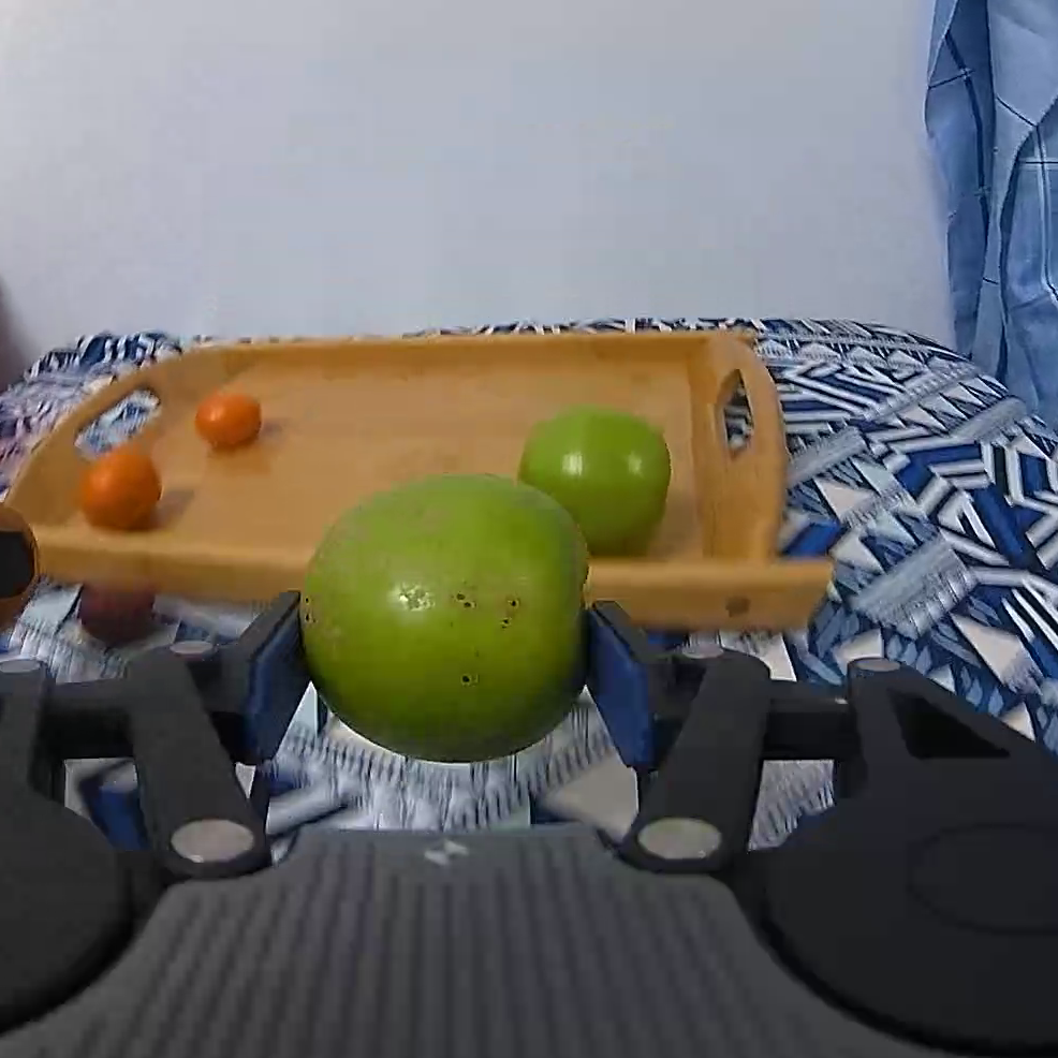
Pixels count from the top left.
What's the large green fruit @ (444, 593)'s width?
0.045 m
Which of these two is further from the camera: the blue-and-white patterned cloth @ (986, 564), the large green fruit @ (444, 593)?
the blue-and-white patterned cloth
